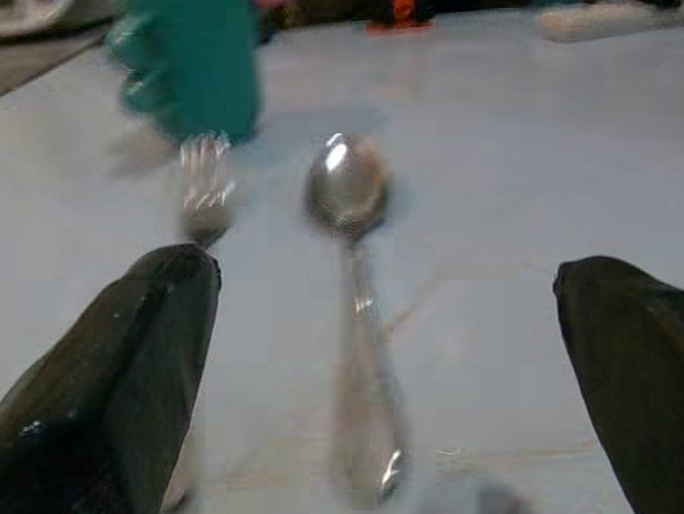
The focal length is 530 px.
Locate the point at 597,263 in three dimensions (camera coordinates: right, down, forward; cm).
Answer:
(4.4, 0.1, 9.1)

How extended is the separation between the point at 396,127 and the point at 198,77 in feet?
0.427

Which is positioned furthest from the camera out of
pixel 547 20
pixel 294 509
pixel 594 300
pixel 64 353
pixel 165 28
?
pixel 547 20

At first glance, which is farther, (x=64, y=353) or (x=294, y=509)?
(x=294, y=509)

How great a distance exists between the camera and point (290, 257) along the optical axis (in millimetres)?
227

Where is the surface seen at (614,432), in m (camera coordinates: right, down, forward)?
(0.043, 0.027, 0.082)

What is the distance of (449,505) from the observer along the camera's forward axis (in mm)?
129

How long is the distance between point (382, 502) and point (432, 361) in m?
0.050

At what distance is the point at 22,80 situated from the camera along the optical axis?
577 millimetres

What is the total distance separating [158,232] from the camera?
25.4 cm

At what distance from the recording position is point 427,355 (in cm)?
17.2

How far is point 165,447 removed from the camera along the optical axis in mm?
77

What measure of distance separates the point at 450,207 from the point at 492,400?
0.119m

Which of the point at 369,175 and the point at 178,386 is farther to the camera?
the point at 369,175

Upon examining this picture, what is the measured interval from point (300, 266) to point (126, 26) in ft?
0.536

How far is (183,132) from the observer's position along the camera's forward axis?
320 mm

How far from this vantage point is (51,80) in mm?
574

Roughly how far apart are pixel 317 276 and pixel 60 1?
76.8cm

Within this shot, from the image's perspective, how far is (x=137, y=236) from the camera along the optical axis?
0.834ft

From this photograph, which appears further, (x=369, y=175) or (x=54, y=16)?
(x=54, y=16)

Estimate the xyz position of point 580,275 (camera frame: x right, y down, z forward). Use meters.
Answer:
(0.042, 0.003, 0.092)

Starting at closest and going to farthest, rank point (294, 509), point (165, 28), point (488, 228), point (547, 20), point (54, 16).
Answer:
point (294, 509), point (488, 228), point (165, 28), point (547, 20), point (54, 16)

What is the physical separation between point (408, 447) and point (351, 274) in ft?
0.278
